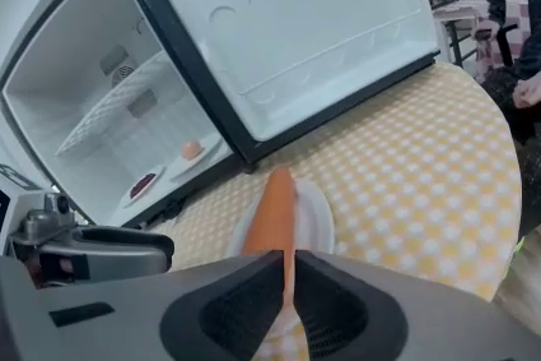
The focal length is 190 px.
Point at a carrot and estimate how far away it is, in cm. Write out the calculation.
Position in the image: (271, 230)
Edges: (247, 234), (293, 235)
Span in pixels = sqrt((293 - 247)^2 + (235 - 234)^2) = 46 px
Physical span ≈ 4.3 cm
Distance from the camera = focal length * physical span / span in pixels = 190 * 4.3 / 46 = 17.8 cm
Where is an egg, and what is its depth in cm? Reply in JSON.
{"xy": [191, 148], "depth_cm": 37.9}
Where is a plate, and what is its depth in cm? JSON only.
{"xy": [126, 200], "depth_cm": 40.3}
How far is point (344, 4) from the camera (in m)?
0.23
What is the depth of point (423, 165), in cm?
17.8
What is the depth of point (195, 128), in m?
0.51
